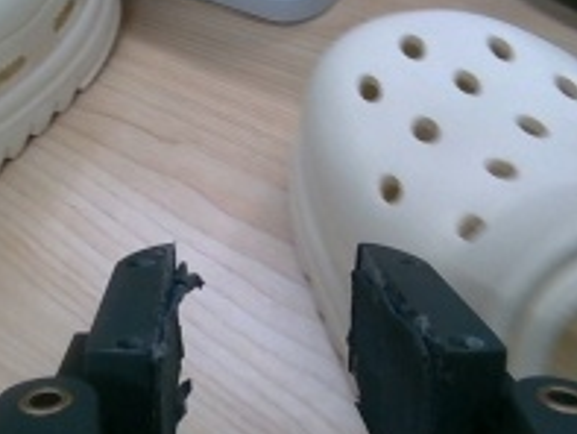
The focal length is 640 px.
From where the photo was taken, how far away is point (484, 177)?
16.5 centimetres

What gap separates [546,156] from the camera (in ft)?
0.55

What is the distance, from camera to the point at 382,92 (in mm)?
188

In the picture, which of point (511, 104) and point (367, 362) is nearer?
point (367, 362)

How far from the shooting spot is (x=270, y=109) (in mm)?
272

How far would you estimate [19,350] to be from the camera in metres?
0.22

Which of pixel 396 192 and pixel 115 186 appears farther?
pixel 115 186

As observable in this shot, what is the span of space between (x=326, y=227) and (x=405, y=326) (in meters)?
0.11

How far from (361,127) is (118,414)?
4.89 inches

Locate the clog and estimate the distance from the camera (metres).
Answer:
(502, 189), 0.161 metres

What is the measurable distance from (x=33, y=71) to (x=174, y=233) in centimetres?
9.8

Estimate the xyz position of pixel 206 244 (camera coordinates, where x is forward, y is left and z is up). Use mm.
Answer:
(237, 31, -11)

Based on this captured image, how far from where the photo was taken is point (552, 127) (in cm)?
17.7

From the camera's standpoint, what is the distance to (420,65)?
19.1 centimetres

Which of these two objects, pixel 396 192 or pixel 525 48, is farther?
pixel 525 48

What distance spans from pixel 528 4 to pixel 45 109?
0.698ft

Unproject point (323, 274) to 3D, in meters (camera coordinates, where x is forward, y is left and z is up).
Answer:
(0.202, -0.011, -0.018)

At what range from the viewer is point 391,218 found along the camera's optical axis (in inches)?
6.48
